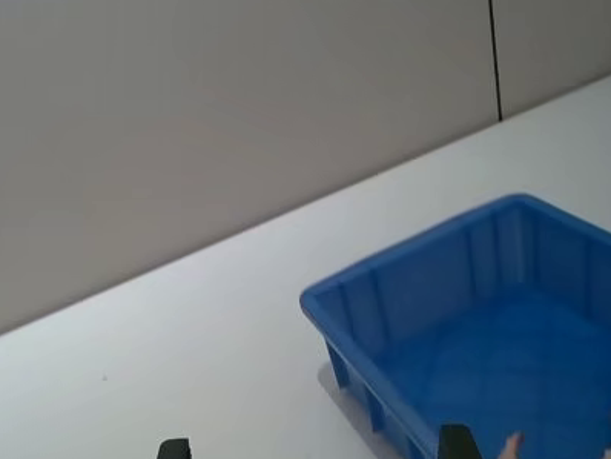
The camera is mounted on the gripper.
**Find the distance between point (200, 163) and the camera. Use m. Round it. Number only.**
0.58

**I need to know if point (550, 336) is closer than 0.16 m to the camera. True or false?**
False

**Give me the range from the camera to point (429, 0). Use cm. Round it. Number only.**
62

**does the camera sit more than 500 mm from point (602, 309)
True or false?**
False

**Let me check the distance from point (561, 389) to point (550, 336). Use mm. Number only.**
46

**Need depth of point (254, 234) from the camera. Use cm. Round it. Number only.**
61

